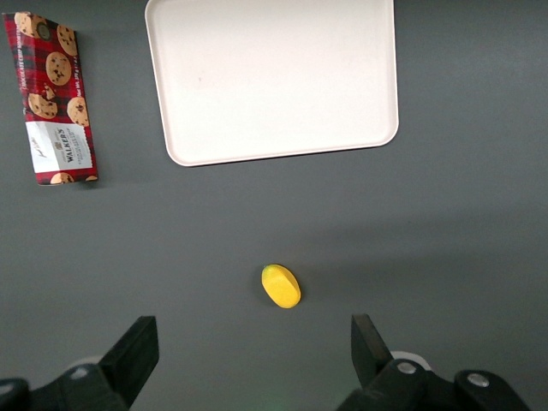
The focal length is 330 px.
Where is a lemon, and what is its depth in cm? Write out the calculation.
Position in the image: (281, 285)
Edges: (264, 268), (298, 302)
Size in the image = sqrt((298 - 264)^2 + (302 - 268)^2) = 48 px
Physical size: about 8.3 cm
Depth = focal length * physical size / size in the image = 330 * 8.3 / 48 = 57.1 cm
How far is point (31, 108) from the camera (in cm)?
46.6
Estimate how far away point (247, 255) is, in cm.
59.2
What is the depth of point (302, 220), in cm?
57.8
